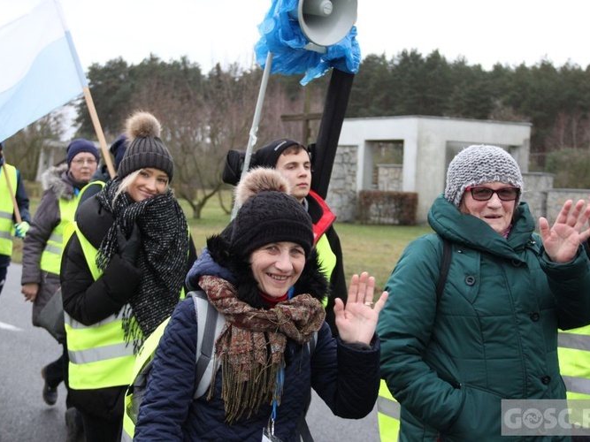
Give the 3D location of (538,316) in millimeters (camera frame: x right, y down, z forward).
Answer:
(852, 333, 2571)

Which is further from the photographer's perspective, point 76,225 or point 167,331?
point 76,225

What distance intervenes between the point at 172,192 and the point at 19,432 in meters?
2.46

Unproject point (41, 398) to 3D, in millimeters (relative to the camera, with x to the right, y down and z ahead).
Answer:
(-2059, 1439, 5913)

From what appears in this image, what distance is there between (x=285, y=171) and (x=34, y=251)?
8.74 feet

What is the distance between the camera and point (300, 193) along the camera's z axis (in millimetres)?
3674

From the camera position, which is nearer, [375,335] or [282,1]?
[375,335]

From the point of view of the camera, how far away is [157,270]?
3.68 metres

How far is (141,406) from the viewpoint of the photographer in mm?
2226

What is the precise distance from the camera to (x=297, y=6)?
364 cm

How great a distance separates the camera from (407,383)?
8.28ft

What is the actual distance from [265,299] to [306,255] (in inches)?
7.9

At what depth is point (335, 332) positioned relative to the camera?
13.2 feet

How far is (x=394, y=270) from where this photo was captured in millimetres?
2740

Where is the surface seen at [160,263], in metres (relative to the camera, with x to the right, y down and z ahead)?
(-0.68, 0.22, 3.70)

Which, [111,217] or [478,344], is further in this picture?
[111,217]

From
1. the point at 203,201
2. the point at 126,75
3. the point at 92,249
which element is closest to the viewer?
the point at 92,249

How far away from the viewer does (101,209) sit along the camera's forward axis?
148 inches

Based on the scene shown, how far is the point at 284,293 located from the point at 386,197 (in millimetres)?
22808

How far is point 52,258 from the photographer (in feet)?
18.0

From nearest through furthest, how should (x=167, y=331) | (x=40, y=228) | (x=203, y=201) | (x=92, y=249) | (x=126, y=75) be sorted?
(x=167, y=331) < (x=92, y=249) < (x=40, y=228) < (x=203, y=201) < (x=126, y=75)

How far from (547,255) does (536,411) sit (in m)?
0.53

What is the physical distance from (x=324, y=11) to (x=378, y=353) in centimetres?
203
